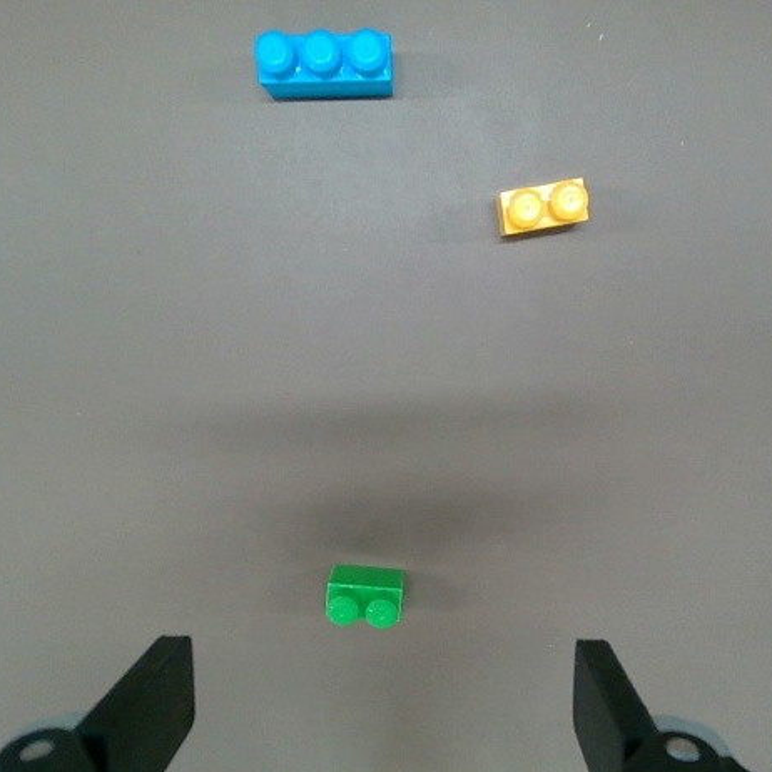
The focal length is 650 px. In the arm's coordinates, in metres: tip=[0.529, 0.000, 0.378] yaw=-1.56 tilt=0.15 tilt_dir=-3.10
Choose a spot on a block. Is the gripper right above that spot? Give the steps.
Block: pixel (319, 62)
Where the gripper would land: (412, 375)
Gap right in the picture ≈ -0.058 m
Gap up in the picture ≈ 0.230 m
Picture right, in the arm's axes = (cos(yaw), sin(yaw)) = (cos(-1.56), sin(-1.56)) = (0.011, -1.000)
Picture up, in the arm's axes = (-sin(yaw), cos(yaw)) = (1.000, 0.011)
Move = gap right × picture right + gap up × picture up = -0.058 × (0.011, -1.000) + 0.230 × (1.000, 0.011) = (0.229, 0.061) m
Target = tip + move = (0.529, 0.000) + (0.229, 0.061) = (0.758, 0.061) m
Length of the move = √(0.229² + 0.061²) = 0.237 m
Lined up (within 0.02 m)? 0.237 ≥ 0.02, so no
